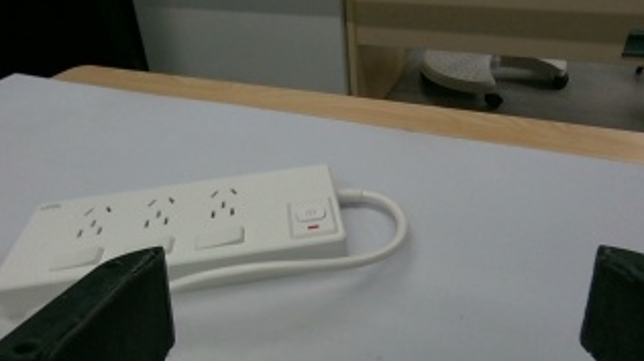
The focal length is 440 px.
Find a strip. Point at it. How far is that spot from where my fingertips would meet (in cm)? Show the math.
Where the fingertips would meet: at (372, 258), depth: about 11.2 cm
Strip: at (182, 233), depth: about 28.0 cm
Forward = object depth - fingertip depth = 28.0 - 11.2 = 16.8 cm
Right of the fingertips: about -10.7 cm
Down from the fingertips: about -0.6 cm
Straight-line distance = sqrt(forward^2 + right^2 + down^2) = sqrt(16.8^2 + (-10.7)^2 + (-0.6)^2) = 19.9 cm
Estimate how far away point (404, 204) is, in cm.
32.5
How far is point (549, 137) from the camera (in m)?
0.421
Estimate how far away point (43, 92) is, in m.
0.550
